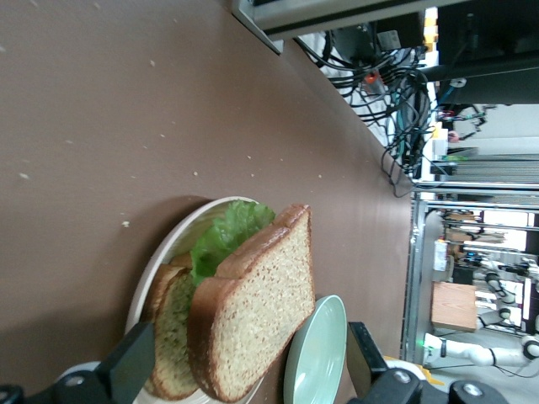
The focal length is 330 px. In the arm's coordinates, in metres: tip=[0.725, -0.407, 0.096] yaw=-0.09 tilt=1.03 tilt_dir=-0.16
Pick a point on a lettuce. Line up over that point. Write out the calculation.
Lettuce: at (246, 218)
Going straight down, the gripper lands at: (139, 293)
Error right in the image ≈ 0.096 m
Error up in the image ≈ 0.035 m
Image right, in the arm's axes = (cos(yaw), sin(yaw)) = (cos(-0.09), sin(-0.09)) = (0.996, -0.090)
Image up, in the arm's axes = (-sin(yaw), cos(yaw)) = (0.090, 0.996)
Move = error right × image right + error up × image up = 0.096 × (0.996, -0.090) + 0.035 × (0.090, 0.996) = (0.099, 0.026) m
Target = tip + move = (0.725, -0.407) + (0.099, 0.026) = (0.824, -0.381) m
Distance to move = √(0.099² + 0.026²) = 0.102 m
Already lined up (within 0.02 m)? 0.102 ≥ 0.02, so no
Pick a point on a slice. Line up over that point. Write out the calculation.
Slice: at (249, 309)
Going straight down, the gripper lands at: (139, 293)
Error right in the image ≈ 0.038 m
Error up in the image ≈ -0.013 m
Image right, in the arm's axes = (cos(yaw), sin(yaw)) = (cos(-0.09), sin(-0.09)) = (0.996, -0.090)
Image up, in the arm's axes = (-sin(yaw), cos(yaw)) = (0.090, 0.996)
Move = error right × image right + error up × image up = 0.038 × (0.996, -0.090) + (-0.013) × (0.090, 0.996) = (0.037, -0.016) m
Target = tip + move = (0.725, -0.407) + (0.037, -0.016) = (0.762, -0.423) m
Distance to move = √(0.037² + (-0.016)²) = 0.040 m
Already lined up (within 0.02 m)? 0.040 ≥ 0.02, so no
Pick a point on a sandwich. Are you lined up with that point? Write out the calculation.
Sandwich: at (225, 307)
Going straight down, the gripper lands at: (139, 293)
Error right in the image ≈ 0.014 m
Error up in the image ≈ -0.001 m
Image right, in the arm's axes = (cos(yaw), sin(yaw)) = (cos(-0.09), sin(-0.09)) = (0.996, -0.090)
Image up, in the arm's axes = (-sin(yaw), cos(yaw)) = (0.090, 0.996)
Move = error right × image right + error up × image up = 0.014 × (0.996, -0.090) + (-0.001) × (0.090, 0.996) = (0.014, -0.002) m
Target = tip + move = (0.725, -0.407) + (0.014, -0.002) = (0.739, -0.409) m
Distance to move = √(0.014² + (-0.002)²) = 0.014 m
Lined up (within 0.02 m)? 0.014 < 0.02, so yes
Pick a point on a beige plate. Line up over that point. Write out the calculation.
Beige plate: at (186, 233)
Going straight down, the gripper lands at: (139, 293)
Error right in the image ≈ 0.043 m
Error up in the image ≈ 0.031 m
Image right, in the arm's axes = (cos(yaw), sin(yaw)) = (cos(-0.09), sin(-0.09)) = (0.996, -0.090)
Image up, in the arm's axes = (-sin(yaw), cos(yaw)) = (0.090, 0.996)
Move = error right × image right + error up × image up = 0.043 × (0.996, -0.090) + 0.031 × (0.090, 0.996) = (0.046, 0.027) m
Target = tip + move = (0.725, -0.407) + (0.046, 0.027) = (0.771, -0.380) m
Distance to move = √(0.046² + 0.027²) = 0.053 m
Already lined up (within 0.02 m)? 0.053 ≥ 0.02, so no
